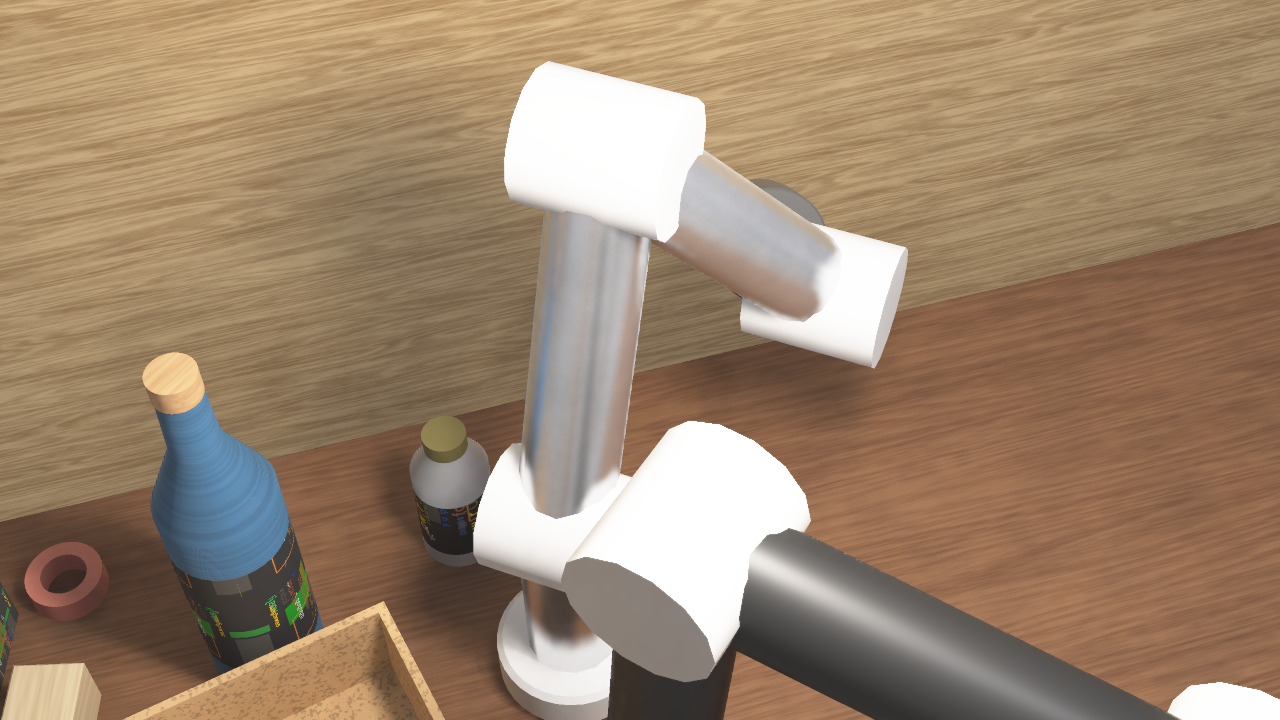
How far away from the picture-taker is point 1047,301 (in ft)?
4.38

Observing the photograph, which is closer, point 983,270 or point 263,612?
point 263,612

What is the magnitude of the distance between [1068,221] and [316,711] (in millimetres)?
949

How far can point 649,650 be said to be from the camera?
0.72 meters

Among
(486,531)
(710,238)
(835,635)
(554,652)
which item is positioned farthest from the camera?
(554,652)

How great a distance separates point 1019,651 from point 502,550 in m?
0.37

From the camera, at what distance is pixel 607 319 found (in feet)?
2.96

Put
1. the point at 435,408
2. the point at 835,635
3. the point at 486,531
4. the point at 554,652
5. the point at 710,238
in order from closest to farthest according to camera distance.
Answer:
the point at 835,635 → the point at 710,238 → the point at 486,531 → the point at 554,652 → the point at 435,408

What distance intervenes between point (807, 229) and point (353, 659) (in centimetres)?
41.5

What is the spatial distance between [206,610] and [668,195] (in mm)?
410

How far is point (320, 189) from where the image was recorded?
4.496 feet

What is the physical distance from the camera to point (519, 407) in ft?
4.18

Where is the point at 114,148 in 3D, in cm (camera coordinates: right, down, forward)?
(-40.4, -16.3, 127.9)

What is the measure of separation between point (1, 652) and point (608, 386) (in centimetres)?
49.6

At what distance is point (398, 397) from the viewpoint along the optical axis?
1596 mm

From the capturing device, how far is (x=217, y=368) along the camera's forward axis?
1.50m

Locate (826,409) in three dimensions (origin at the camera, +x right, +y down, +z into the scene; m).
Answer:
(0.142, 0.038, 1.268)

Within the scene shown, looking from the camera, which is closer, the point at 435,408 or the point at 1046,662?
the point at 1046,662

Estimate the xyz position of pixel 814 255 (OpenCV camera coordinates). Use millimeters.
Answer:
(102, -61, 973)

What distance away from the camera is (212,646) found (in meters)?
1.08

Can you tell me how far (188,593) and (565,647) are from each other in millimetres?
238

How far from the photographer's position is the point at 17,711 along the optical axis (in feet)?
3.49

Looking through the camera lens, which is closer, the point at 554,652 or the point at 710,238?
the point at 710,238
